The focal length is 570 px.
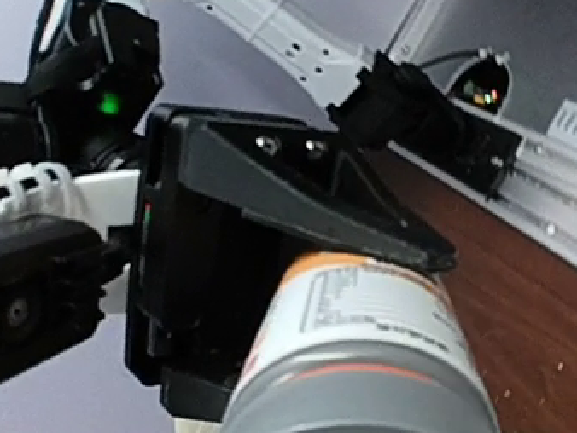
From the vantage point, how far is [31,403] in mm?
809

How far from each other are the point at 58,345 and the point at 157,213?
5.1cm

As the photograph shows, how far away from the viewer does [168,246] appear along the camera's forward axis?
0.570 feet

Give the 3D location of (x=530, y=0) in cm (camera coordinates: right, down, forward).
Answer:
(26.5, -24.0, 56.7)

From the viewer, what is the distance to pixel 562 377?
0.405 metres

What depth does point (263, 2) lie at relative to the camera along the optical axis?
48.4 cm

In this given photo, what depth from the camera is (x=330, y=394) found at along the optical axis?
0.255 feet

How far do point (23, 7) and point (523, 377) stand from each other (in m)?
0.645

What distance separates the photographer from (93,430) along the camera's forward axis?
0.867 metres

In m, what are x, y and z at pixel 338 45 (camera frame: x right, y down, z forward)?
(0.044, -0.154, 0.500)

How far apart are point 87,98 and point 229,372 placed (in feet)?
0.493

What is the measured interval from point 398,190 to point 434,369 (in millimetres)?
591

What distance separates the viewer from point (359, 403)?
7.5cm

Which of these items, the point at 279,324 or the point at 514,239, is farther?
the point at 514,239

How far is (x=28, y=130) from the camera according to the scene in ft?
0.730

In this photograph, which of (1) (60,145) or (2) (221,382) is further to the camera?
(1) (60,145)

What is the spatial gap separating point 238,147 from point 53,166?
2.40 inches

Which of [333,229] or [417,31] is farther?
[417,31]

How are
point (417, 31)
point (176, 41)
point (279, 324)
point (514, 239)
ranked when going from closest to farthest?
1. point (279, 324)
2. point (514, 239)
3. point (176, 41)
4. point (417, 31)

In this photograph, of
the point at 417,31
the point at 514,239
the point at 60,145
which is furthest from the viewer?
the point at 417,31

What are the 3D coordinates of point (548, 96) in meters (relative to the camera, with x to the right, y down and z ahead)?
(0.250, -0.116, 0.507)

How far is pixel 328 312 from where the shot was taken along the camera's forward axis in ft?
0.350

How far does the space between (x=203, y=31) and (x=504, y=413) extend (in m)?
0.537
